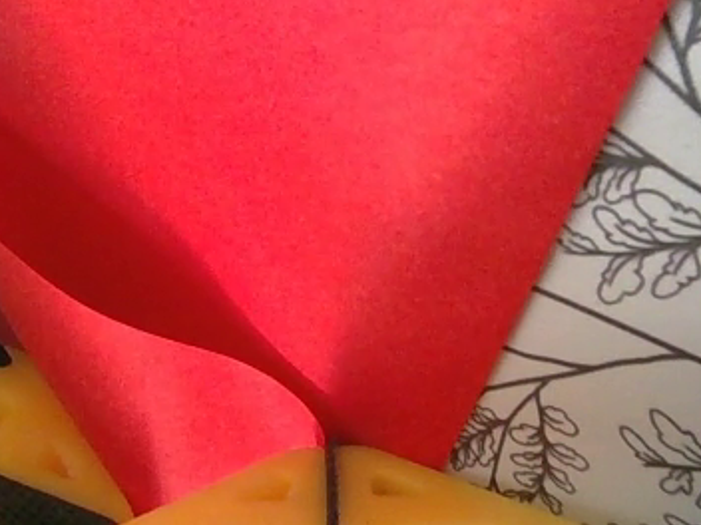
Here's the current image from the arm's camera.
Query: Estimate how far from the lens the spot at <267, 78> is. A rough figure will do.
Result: 3 inches
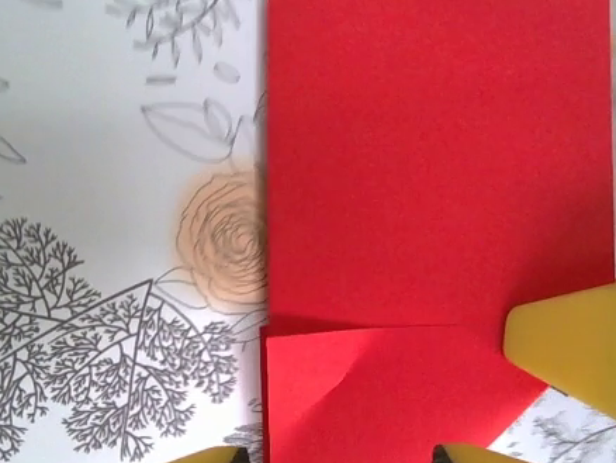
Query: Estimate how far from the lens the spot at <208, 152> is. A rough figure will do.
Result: 6 inches
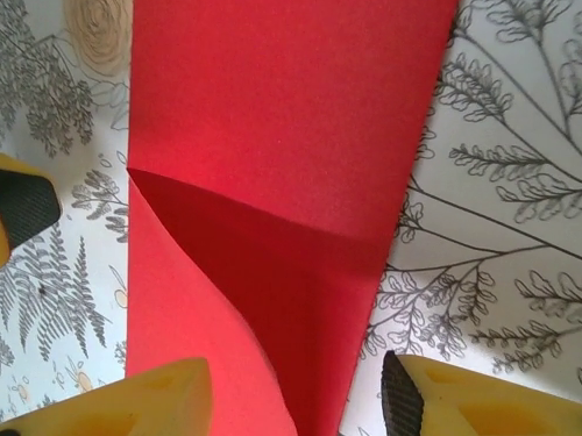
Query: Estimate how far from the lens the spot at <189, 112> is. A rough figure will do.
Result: 5 inches
